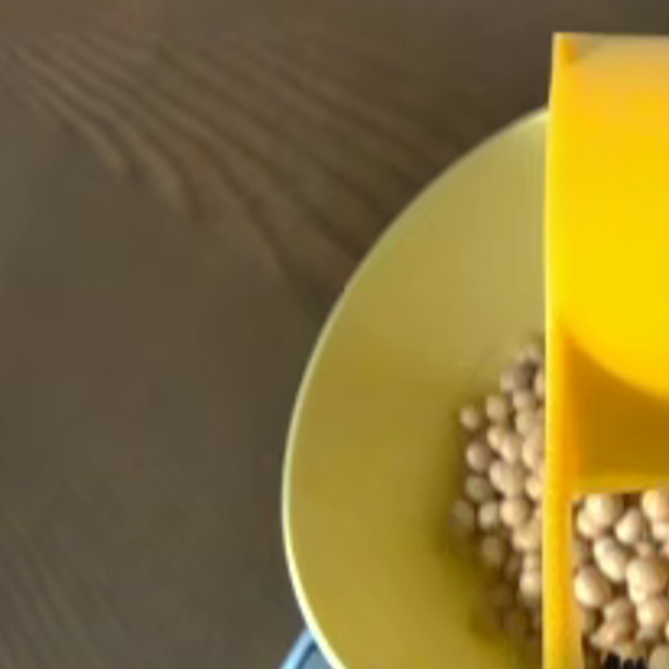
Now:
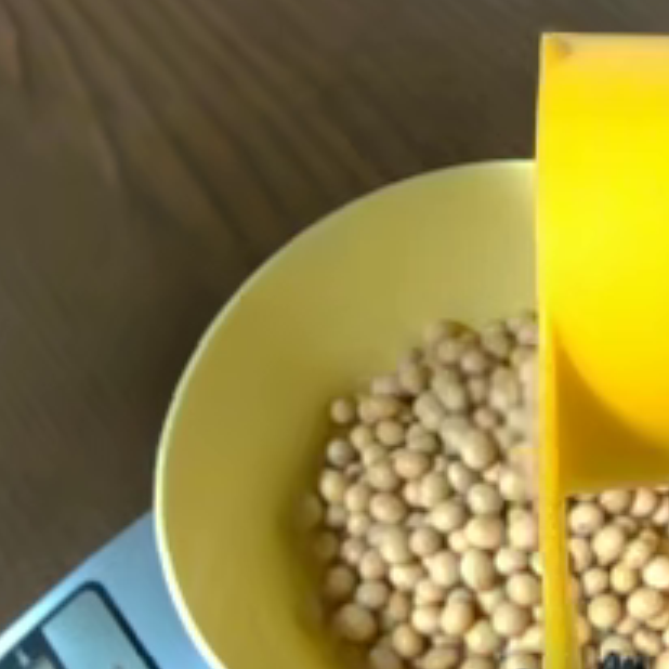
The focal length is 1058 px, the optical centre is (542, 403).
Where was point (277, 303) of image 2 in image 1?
[366, 331]
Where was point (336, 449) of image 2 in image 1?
[474, 454]
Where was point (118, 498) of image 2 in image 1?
hidden
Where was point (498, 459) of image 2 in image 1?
hidden
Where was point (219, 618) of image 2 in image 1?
[367, 646]
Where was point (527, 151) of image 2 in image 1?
hidden
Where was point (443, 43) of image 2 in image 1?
[526, 32]
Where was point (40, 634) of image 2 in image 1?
out of view
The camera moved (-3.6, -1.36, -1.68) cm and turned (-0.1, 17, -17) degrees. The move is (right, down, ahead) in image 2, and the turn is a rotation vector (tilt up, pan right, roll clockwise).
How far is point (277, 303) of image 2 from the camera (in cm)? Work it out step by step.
In image 1: (366, 331)
Lens distortion: small
With the camera's turn undone = (366, 331) rotated by (0.1, -17, 17) degrees = (54, 220)
Shift in x = 54 − 277 = -223 px
Pixels from centre = 54 − 542 = -488 px
Depth = (focal length × move right − pixels from centre × move ahead) / shift = (1058 × (-3.6) − (-488) × (-1.68)) / (-223) = (-3808.8 − 819.84) / (-223) = -4628.64 / (-223) = 20.8 cm
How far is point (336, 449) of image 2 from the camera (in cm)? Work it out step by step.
In image 1: (474, 454)
Lens distortion: small
With the camera's turn undone = (474, 454) rotated by (0.1, -17, 17) degrees = (135, 383)
Shift in x = 135 − 336 = -201 px
Pixels from centre = 135 − 542 = -407 px
Depth = (focal length × move right − pixels from centre × move ahead) / shift = (1058 × (-3.6) − (-407) × (-1.68)) / (-201) = (-3808.8 − 683.76) / (-201) = -4492.56 / (-201) = 22.4 cm
